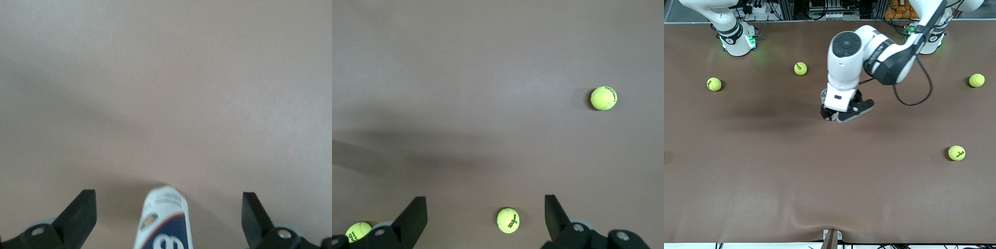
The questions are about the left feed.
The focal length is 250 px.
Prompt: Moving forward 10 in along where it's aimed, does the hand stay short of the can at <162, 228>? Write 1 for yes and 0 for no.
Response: 0

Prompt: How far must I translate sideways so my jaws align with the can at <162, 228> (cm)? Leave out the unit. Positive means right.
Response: -1.6

